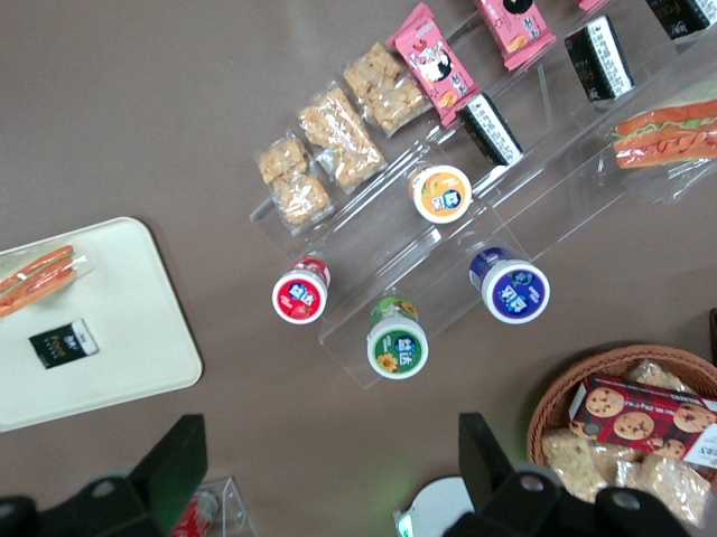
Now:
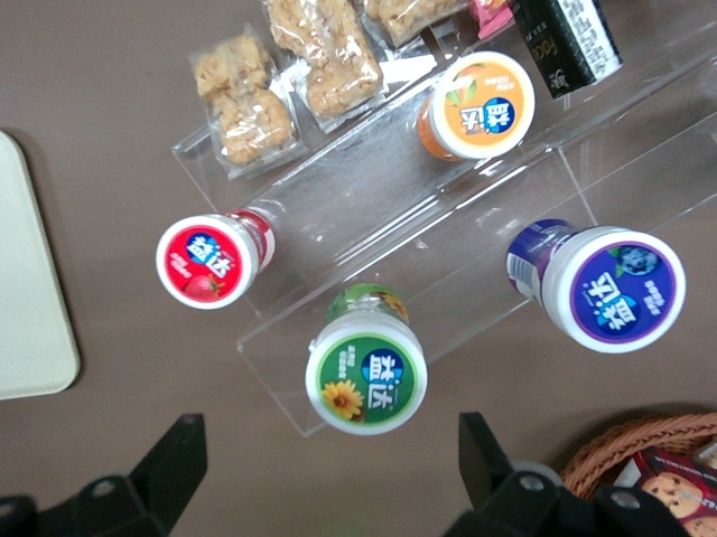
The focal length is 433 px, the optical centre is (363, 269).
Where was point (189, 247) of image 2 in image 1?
[290, 291]
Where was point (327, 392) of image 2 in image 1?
[379, 360]
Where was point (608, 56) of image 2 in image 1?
[513, 150]
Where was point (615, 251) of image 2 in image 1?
[511, 274]
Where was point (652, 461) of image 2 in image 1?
[592, 381]
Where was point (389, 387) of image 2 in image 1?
[409, 353]
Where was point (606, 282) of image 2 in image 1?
[509, 290]
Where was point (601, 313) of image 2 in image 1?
[509, 305]
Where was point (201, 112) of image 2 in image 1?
[264, 190]
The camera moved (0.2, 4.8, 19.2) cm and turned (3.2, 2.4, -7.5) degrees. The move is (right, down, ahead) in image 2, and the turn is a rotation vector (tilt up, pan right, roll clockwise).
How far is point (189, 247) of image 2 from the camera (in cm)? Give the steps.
In image 1: (290, 291)
Lens distortion: small
Without the rotation = (290, 291) rotated by (-3.2, -2.4, 7.5) degrees = (267, 305)
Parallax in x = 267 - 189 = 78 px
Pixels from centre = 267 - 363 = -96 px
Depth = (focal length * move right - pixels from centre * move ahead) / parallax = (433 * 0.2 - (-96) * 19.2) / 78 = (86.6 - (-1843.2)) / 78 = 1929.8 / 78 = 24.7 cm
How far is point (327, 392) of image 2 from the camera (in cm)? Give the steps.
In image 1: (379, 360)
Lens distortion: small
Without the rotation = (379, 360) rotated by (-3.2, -2.4, 7.5) degrees = (347, 386)
Parallax in x = 347 - 327 = 20 px
Pixels from centre = 347 - 363 = -16 px
Depth = (focal length * move right - pixels from centre * move ahead) / parallax = (433 * 0.2 - (-16) * 19.2) / 20 = (86.6 - (-307.2)) / 20 = 393.8 / 20 = 19.7 cm
